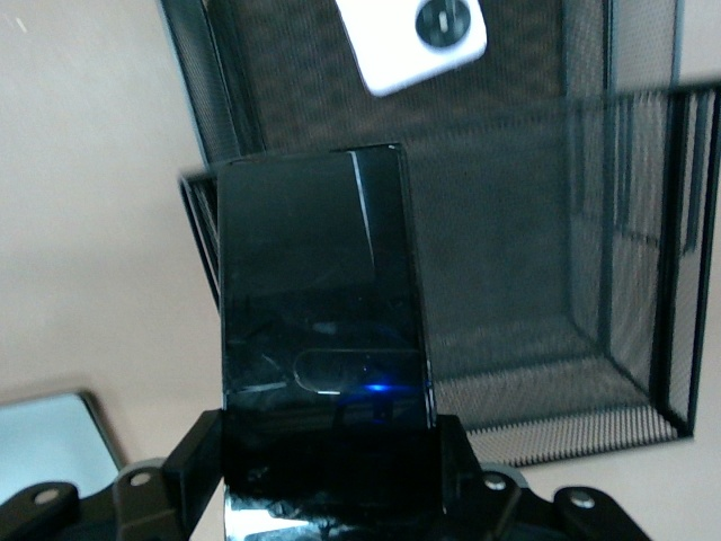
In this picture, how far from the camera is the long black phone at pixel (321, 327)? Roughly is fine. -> Its depth is about 6 inches.
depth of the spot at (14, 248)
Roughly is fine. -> The spot at (14, 248) sits about 14 inches away.
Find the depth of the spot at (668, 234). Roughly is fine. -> It's roughly 9 inches from the lens.
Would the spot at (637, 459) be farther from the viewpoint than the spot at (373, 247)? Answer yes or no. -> yes
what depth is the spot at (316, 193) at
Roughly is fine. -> About 6 inches.
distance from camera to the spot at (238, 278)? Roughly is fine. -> It's about 6 inches away.
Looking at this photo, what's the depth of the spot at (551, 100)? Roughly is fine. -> Somewhere near 13 inches.
